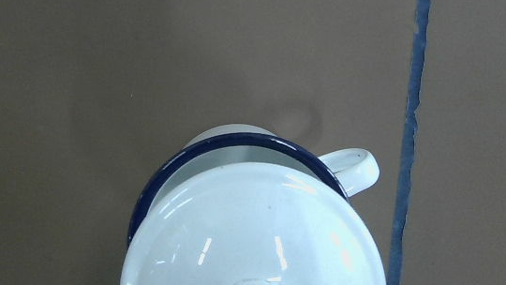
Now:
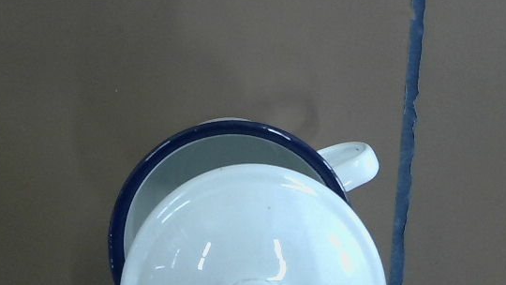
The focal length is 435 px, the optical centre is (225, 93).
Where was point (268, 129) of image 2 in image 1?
[276, 141]
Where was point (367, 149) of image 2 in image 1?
[369, 156]
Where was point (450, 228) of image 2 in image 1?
[446, 231]
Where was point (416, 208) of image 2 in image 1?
[414, 212]
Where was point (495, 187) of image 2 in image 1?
[490, 194]
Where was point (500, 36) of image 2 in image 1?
[499, 50]
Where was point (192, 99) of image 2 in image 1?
[204, 105]
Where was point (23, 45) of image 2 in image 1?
[45, 50]
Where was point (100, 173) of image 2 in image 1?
[116, 173]
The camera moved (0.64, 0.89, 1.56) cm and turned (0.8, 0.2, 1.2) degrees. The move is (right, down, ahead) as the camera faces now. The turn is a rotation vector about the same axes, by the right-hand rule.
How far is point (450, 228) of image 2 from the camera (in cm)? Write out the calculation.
In image 1: (446, 231)
Lens distortion: small
Without the rotation = (446, 231) rotated by (-0.8, -0.2, -1.2) degrees = (448, 233)
Shift in y = 233 - 228 = 5 px, too small to triangulate
Depth by eye: about 30.0 cm
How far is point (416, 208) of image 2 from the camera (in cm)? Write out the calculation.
In image 1: (414, 212)
Lens distortion: small
Without the rotation = (414, 212) rotated by (-0.8, -0.2, -1.2) degrees = (415, 214)
Shift in y = 214 - 208 = 6 px, too small to triangulate
Depth by eye: about 29.9 cm
